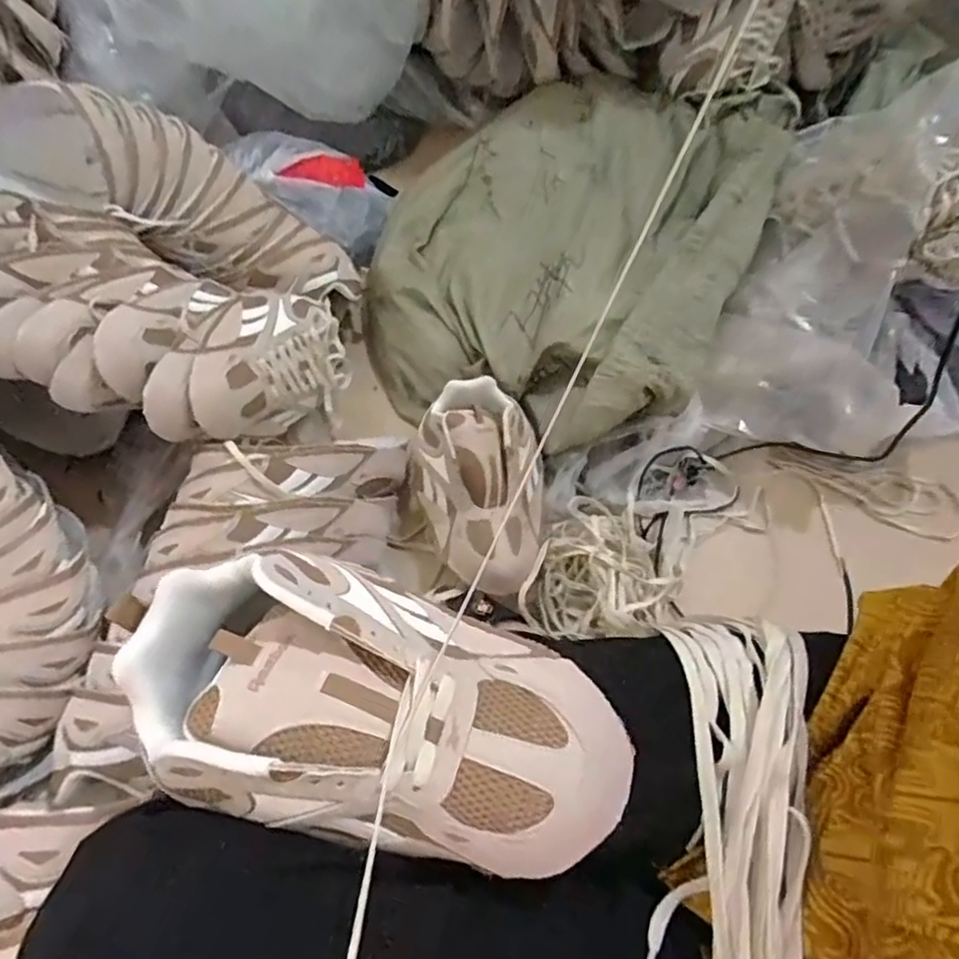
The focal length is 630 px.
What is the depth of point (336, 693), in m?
0.276
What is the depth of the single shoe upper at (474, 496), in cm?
70.2
